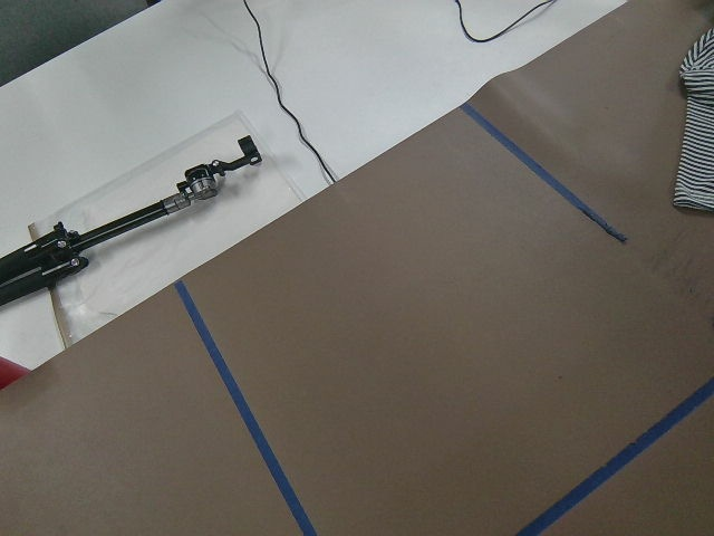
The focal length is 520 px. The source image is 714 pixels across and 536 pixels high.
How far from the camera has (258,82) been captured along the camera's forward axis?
0.875 m

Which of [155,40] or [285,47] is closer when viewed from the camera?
[285,47]

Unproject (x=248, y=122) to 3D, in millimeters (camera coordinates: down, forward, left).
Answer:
(-239, 835, 176)

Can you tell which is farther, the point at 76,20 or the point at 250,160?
the point at 76,20

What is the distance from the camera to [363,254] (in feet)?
1.863

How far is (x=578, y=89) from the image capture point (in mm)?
626

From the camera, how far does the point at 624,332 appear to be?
19.01 inches

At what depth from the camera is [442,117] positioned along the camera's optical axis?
2.095 ft

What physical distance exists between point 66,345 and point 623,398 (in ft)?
2.185

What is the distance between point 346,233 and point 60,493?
1.255 feet

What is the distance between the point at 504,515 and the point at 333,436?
0.161m

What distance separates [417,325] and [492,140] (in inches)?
9.79

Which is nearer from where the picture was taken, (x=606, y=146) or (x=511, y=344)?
(x=511, y=344)

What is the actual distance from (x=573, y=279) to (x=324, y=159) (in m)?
0.410

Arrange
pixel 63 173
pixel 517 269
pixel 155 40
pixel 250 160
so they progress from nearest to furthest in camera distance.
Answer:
1. pixel 517 269
2. pixel 250 160
3. pixel 63 173
4. pixel 155 40

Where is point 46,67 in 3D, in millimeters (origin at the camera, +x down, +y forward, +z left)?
(-387, 983, 592)

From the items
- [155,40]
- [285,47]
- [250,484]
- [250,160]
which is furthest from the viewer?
[155,40]

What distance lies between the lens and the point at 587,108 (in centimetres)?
61.1

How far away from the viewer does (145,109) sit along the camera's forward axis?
2.898 ft

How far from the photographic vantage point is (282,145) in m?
0.799

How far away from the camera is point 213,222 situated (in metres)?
0.749

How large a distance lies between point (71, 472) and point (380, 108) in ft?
2.050

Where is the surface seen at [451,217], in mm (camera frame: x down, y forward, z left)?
(-59, 572, -103)
